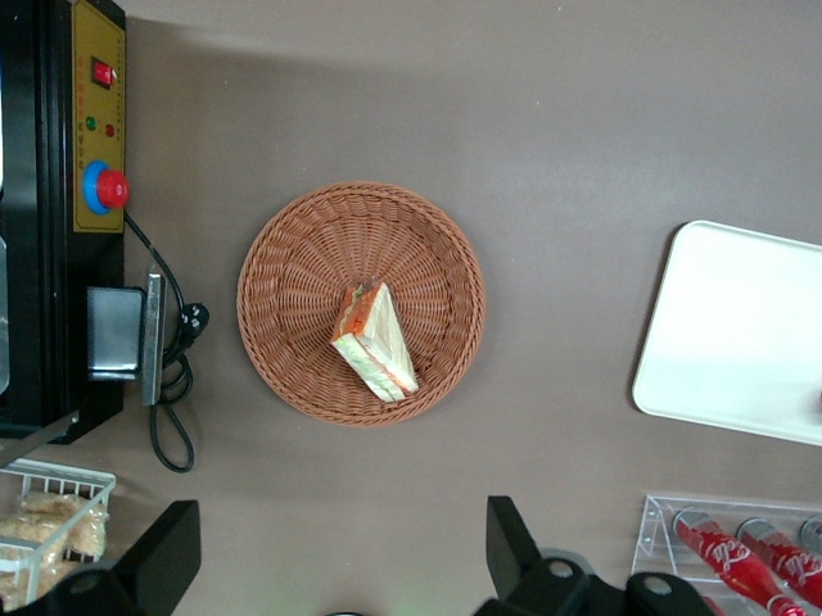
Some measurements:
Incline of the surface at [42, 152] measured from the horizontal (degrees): 43
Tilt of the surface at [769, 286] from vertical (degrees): 90
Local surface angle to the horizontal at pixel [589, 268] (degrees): 0
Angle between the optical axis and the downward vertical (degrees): 8
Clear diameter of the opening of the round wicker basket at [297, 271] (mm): 272
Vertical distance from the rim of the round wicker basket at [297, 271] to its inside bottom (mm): 42
